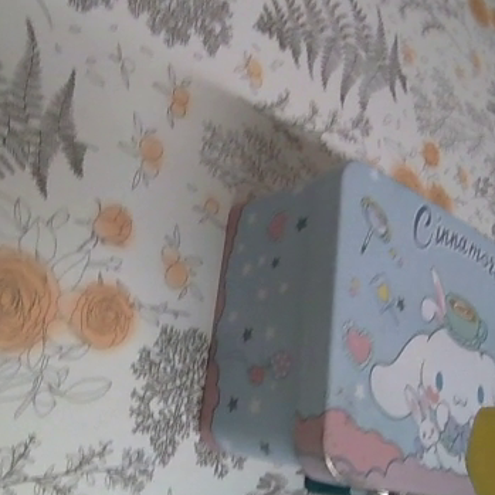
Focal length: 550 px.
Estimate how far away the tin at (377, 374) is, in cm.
23.1
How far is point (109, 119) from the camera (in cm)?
25.3
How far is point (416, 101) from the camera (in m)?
0.423
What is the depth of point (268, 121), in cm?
31.8
